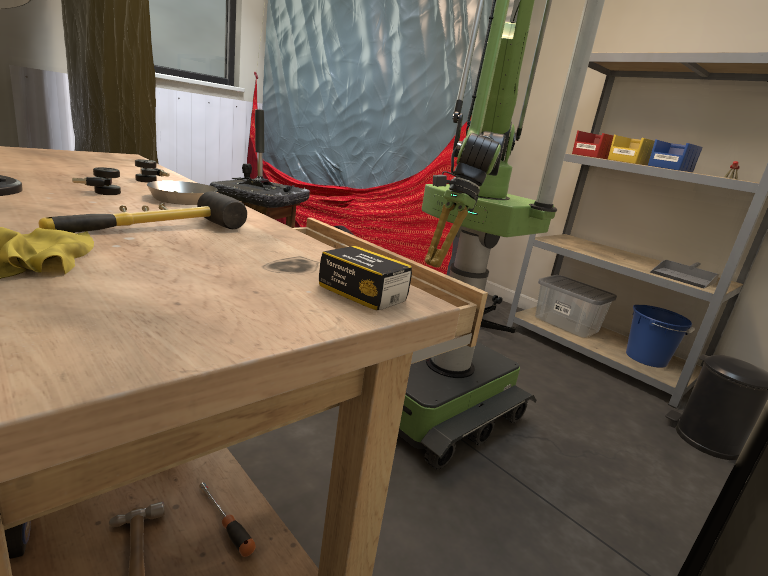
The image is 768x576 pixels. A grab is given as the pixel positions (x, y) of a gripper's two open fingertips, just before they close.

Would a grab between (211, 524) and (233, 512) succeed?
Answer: No

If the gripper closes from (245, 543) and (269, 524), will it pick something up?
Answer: No

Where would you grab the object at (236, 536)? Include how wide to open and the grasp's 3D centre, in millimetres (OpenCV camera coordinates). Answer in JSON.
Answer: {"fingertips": [[227, 553], [251, 532]], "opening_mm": 64, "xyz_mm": [-300, 529, 953]}

